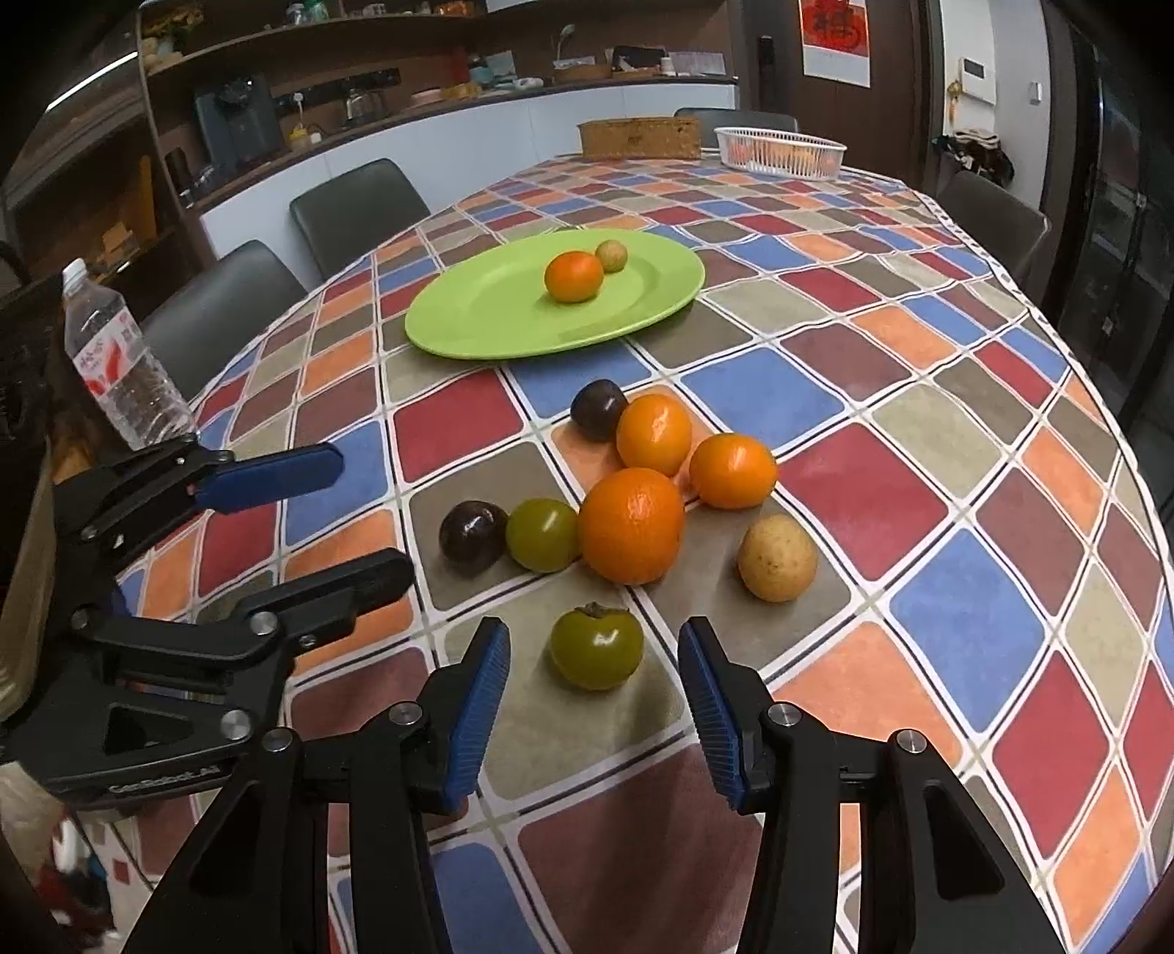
Question: If you walked around to the far side and faced the camera, would the green tomato seen at (596, 643) be on your right or left relative to the tan round fruit seen at (776, 555)?
Answer: Right.

Question: Suppose one were moved onto the camera's line of sight to the other, both keeping their distances. Which of the small tan fruit seen at (613, 253) or the tan round fruit seen at (776, 555) would do the blocking?
Answer: The tan round fruit.

Question: Splitting the picture with one vertical line so the tan round fruit seen at (776, 555) and the green tomato seen at (596, 643) land on different sides, which side gets the green tomato seen at (596, 643): left or right?
Answer: Left.

